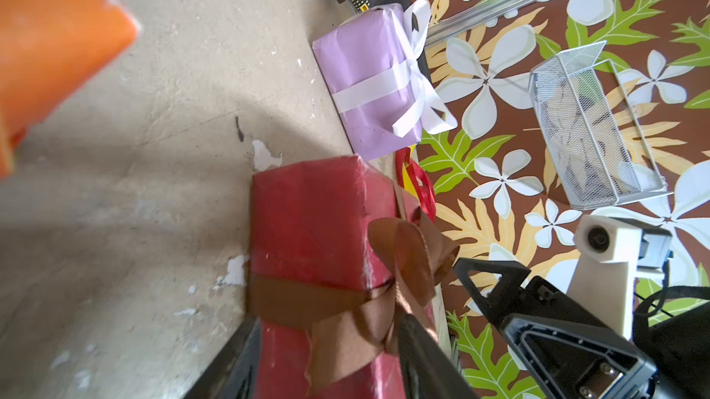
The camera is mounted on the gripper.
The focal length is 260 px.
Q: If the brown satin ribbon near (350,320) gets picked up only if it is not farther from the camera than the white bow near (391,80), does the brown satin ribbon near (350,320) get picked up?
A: yes
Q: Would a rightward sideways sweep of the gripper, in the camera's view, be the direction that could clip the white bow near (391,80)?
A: yes
